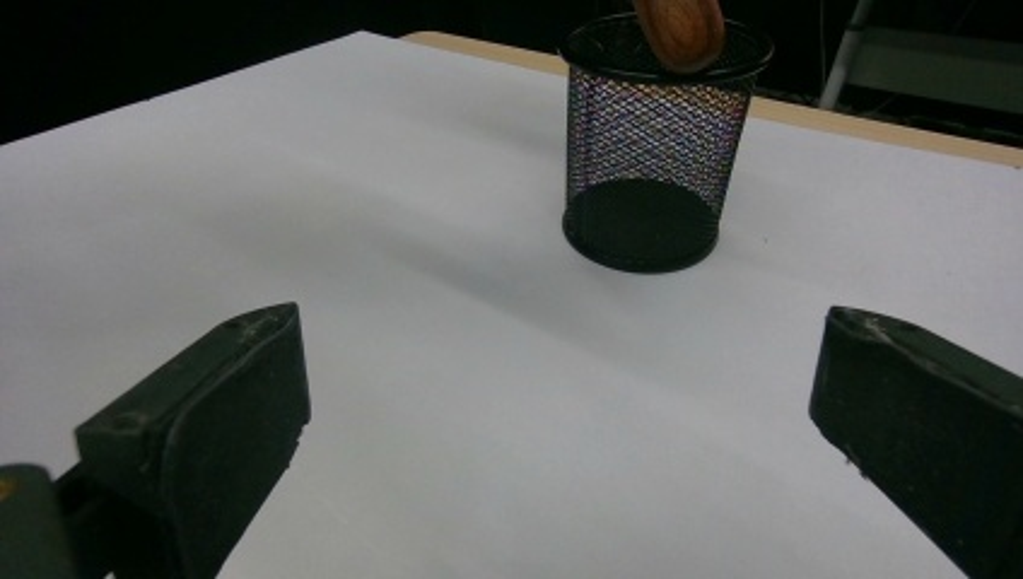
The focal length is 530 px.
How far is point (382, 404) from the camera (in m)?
0.21
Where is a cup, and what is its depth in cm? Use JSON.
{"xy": [652, 145], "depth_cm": 21.7}
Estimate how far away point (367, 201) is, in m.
0.32
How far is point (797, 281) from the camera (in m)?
0.25
